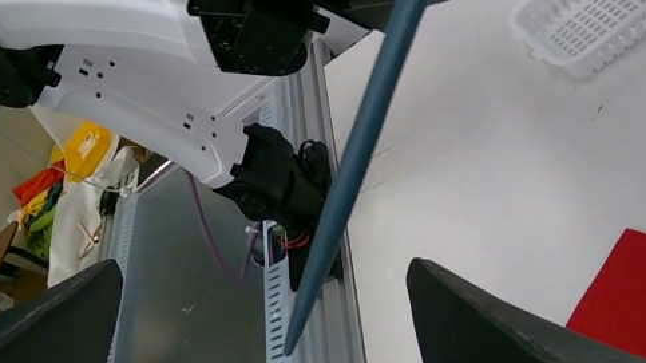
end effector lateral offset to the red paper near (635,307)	26 cm to the right.
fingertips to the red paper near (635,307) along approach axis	10 cm.
